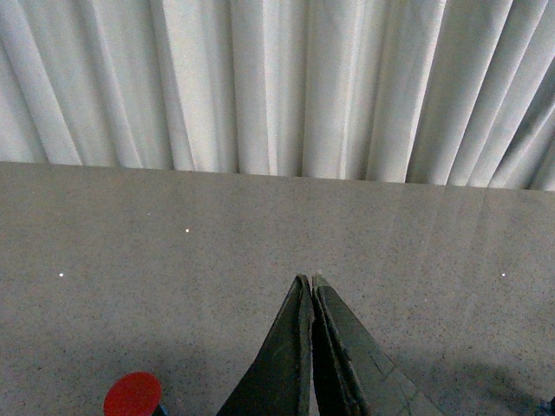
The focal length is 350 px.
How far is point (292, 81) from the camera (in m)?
0.629
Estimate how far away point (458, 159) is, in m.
0.659
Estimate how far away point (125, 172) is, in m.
0.728
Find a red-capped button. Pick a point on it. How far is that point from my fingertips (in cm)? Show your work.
Where the fingertips would meet: at (307, 285), depth: about 10.2 cm
Red-capped button: at (135, 394), depth: about 19.9 cm
Forward = object depth - fingertip depth = 19.9 - 10.2 = 9.7 cm
Right of the fingertips: about -9.1 cm
Down from the fingertips: about 8.4 cm
Distance = sqrt(forward^2 + right^2 + down^2) = sqrt(9.7^2 + (-9.1)^2 + 8.4^2) = 15.7 cm
